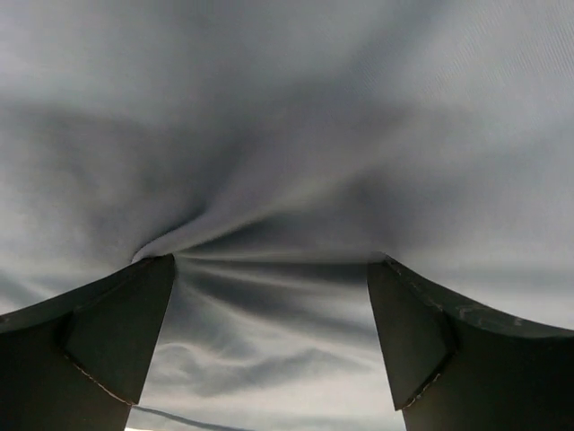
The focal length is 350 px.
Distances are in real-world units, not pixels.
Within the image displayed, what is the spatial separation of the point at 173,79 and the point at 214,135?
0.020 m

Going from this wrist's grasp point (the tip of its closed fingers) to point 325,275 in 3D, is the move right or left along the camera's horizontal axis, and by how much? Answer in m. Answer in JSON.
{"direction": "right", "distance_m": 0.025}

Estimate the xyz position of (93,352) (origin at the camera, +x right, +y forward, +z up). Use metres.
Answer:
(-0.048, 0.090, -0.034)

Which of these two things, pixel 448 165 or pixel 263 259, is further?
pixel 263 259

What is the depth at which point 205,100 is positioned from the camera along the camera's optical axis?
0.104 m

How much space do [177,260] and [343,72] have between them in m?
0.098

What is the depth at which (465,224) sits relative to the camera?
5.43 inches

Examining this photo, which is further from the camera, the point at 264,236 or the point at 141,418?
the point at 141,418

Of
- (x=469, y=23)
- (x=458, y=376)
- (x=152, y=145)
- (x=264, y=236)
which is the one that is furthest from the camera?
(x=264, y=236)

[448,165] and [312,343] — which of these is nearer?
[448,165]

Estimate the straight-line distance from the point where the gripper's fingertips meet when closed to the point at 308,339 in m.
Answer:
0.066

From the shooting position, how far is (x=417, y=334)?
3.65 inches

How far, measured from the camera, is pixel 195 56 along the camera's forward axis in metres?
0.096

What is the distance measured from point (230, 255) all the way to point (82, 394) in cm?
7.3

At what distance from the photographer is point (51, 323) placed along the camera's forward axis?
74 mm

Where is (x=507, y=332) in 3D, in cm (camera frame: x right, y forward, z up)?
(4.1, 6.4, -2.1)

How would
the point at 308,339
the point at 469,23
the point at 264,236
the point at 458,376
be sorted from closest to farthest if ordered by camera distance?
the point at 458,376
the point at 469,23
the point at 264,236
the point at 308,339

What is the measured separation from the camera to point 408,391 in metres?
0.099

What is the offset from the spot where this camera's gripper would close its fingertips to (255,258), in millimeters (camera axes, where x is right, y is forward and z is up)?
(-5, -2, 0)

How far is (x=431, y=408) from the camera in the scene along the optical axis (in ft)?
0.277

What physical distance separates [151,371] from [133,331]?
11.8cm

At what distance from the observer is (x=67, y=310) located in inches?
3.27

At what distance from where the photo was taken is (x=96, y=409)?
0.300 ft

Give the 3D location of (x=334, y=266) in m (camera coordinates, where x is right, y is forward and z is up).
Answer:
(0.023, 0.151, -0.020)

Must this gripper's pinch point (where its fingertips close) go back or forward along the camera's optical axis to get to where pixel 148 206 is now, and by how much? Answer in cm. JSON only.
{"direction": "back", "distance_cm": 1.9}

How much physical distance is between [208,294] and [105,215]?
0.057 metres

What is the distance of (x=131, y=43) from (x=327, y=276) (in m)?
0.112
